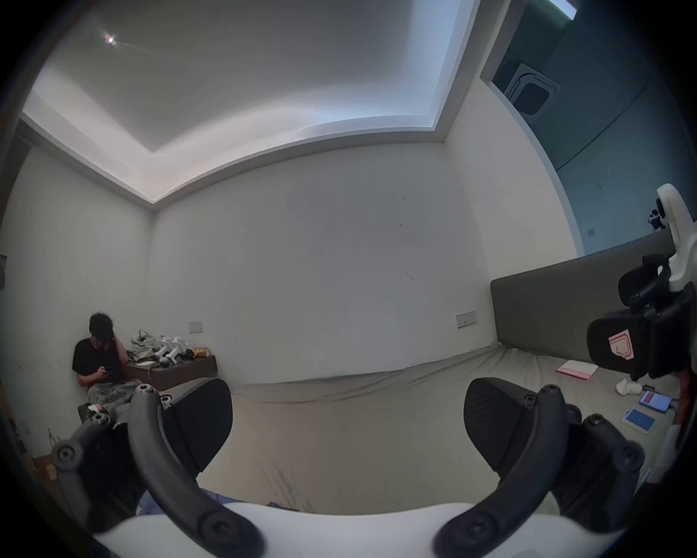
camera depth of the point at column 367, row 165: 1.564 m
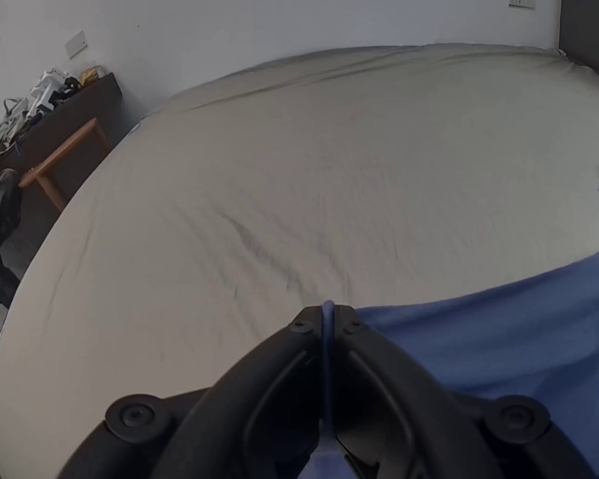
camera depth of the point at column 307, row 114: 0.541 m
